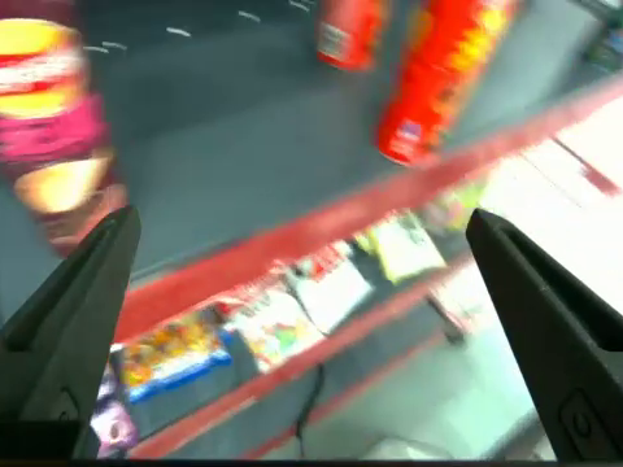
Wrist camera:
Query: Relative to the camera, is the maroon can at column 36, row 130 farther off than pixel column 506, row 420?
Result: no
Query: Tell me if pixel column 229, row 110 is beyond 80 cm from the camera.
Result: no
